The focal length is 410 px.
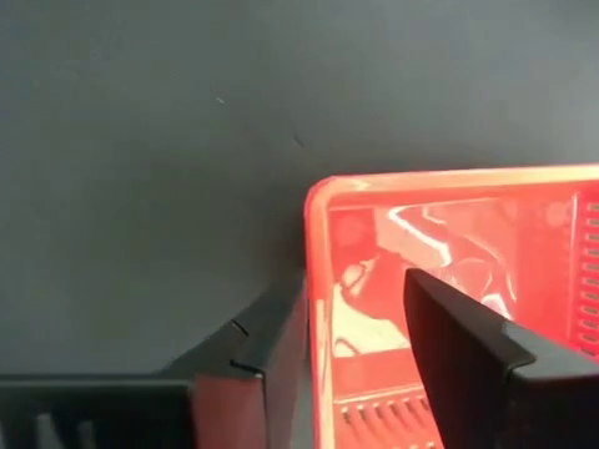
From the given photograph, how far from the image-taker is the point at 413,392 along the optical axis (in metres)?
0.180

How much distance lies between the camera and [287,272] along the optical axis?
0.179 metres

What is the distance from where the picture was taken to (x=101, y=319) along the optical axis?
0.567ft

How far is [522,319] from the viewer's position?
0.186 metres

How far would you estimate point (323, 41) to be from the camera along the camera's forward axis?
16.9 centimetres

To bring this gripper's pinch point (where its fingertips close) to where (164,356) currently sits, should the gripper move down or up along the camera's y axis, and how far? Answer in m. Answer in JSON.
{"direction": "down", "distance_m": 0.038}

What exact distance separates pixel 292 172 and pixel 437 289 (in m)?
0.098

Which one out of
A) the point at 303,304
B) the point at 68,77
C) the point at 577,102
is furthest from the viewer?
the point at 577,102

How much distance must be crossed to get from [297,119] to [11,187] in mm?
114

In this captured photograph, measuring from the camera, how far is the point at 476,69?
177 mm

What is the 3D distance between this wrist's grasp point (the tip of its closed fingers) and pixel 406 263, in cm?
7.6

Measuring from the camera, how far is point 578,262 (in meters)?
0.182

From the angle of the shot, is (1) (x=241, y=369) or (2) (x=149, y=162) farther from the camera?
(2) (x=149, y=162)

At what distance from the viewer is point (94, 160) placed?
165 mm

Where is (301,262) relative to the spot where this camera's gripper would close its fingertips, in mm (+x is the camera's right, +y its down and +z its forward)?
(-17, -1, 71)

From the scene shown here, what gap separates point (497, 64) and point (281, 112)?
101mm

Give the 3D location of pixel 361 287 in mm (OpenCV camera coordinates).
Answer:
(27, 28, 177)

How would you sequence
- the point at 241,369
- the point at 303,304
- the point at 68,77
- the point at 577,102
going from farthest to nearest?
the point at 577,102
the point at 68,77
the point at 303,304
the point at 241,369

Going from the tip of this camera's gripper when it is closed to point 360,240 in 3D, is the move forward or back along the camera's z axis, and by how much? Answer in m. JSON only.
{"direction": "forward", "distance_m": 0.065}

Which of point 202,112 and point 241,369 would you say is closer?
point 241,369

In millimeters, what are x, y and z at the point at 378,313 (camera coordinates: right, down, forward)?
(36, 40, 180)

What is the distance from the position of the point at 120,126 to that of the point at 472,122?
0.150 m

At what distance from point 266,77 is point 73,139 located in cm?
7.9

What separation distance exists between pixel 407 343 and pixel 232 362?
13.9 centimetres

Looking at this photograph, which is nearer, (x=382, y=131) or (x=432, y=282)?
(x=432, y=282)

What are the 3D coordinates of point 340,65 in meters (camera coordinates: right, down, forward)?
(0.017, -0.067, 0.170)

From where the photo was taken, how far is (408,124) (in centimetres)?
17.7
